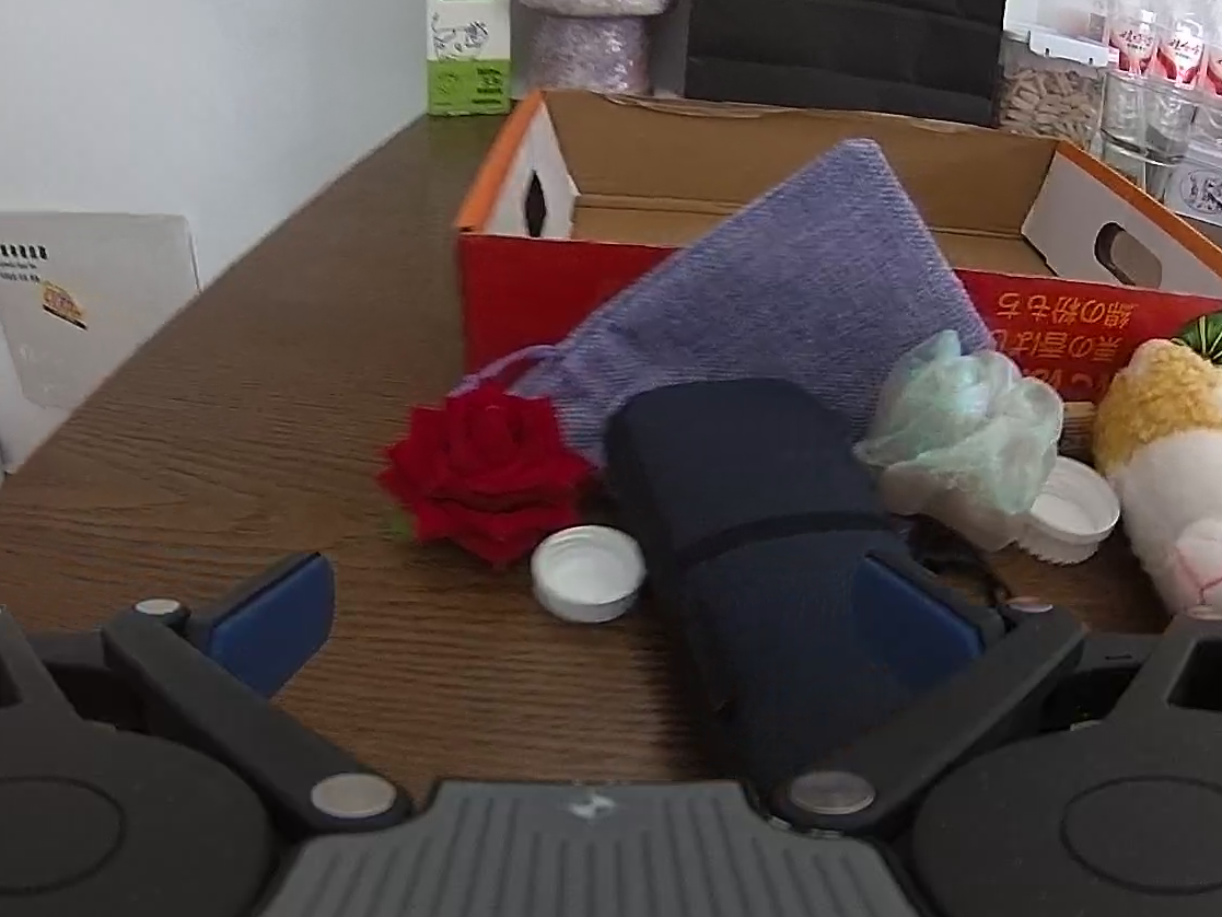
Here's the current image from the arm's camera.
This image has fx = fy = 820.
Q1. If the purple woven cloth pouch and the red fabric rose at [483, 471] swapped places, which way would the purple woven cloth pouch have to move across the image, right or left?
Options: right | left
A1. left

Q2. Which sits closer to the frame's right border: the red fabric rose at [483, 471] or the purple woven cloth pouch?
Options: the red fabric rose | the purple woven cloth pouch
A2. the purple woven cloth pouch

